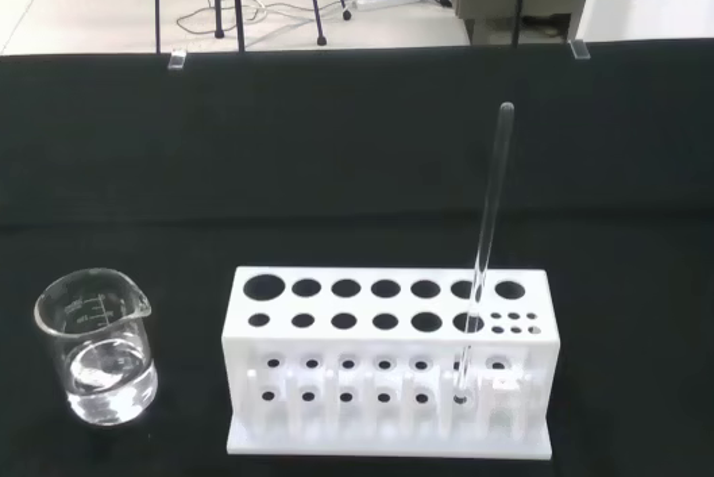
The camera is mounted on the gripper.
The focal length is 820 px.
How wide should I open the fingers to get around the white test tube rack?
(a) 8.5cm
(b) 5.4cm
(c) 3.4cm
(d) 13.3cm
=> d
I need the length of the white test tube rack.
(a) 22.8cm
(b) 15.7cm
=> a
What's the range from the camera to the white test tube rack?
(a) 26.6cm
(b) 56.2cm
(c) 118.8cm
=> b
